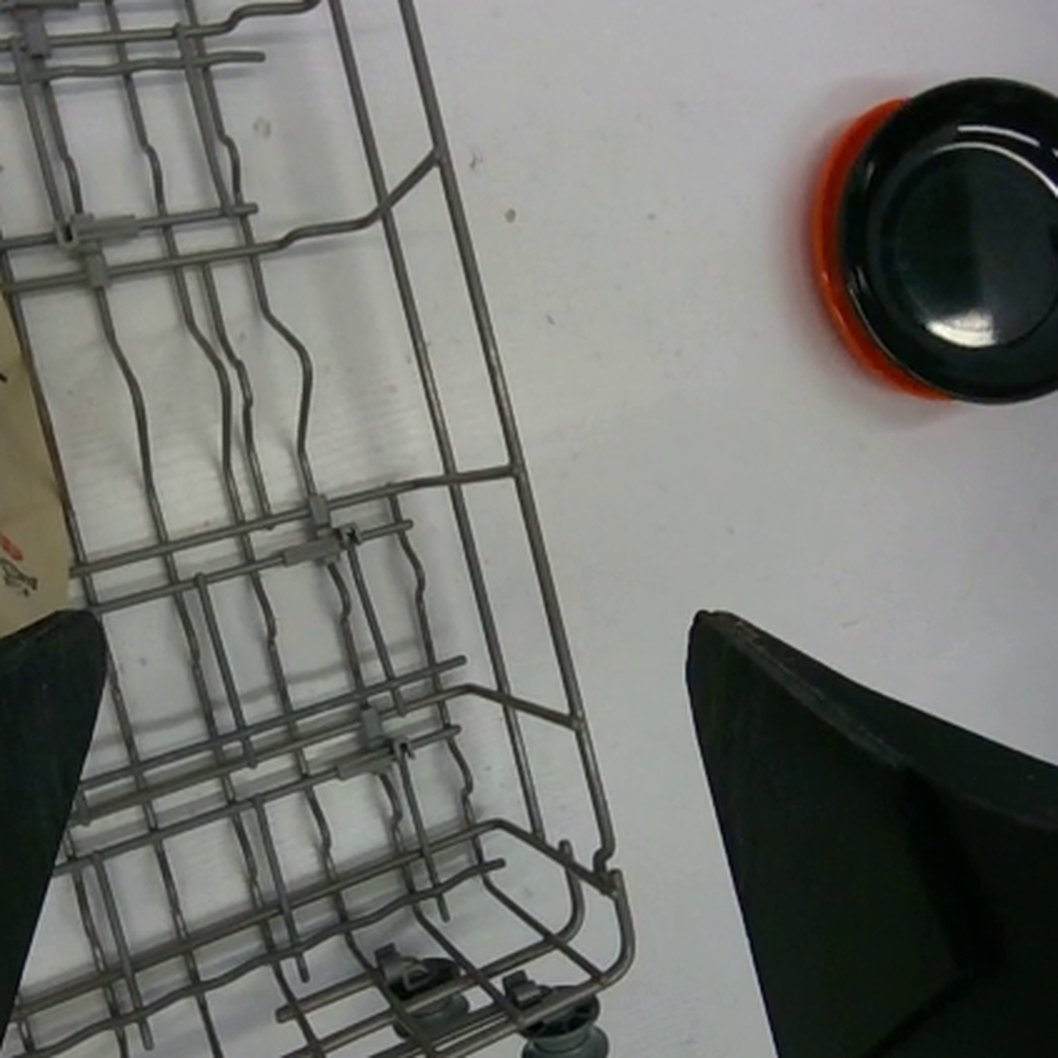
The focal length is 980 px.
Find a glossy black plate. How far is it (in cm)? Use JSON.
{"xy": [976, 191], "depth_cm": 46.8}
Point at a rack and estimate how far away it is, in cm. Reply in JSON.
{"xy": [336, 879], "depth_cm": 37.2}
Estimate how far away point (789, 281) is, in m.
0.460
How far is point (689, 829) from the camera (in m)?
0.434
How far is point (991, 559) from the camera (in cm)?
50.3
